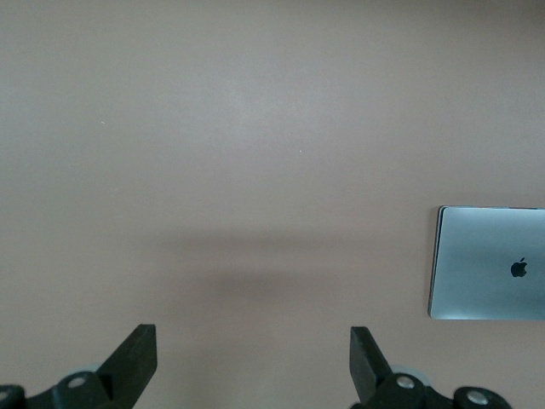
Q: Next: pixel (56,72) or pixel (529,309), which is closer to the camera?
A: pixel (56,72)
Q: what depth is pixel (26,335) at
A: about 58.1 cm
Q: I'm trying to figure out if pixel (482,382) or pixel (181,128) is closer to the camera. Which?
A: pixel (181,128)
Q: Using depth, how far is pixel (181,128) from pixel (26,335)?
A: about 46.0 cm
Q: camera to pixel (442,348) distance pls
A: about 61.7 cm
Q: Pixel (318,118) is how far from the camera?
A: about 55.2 cm
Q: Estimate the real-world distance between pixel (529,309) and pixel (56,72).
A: about 92.2 cm
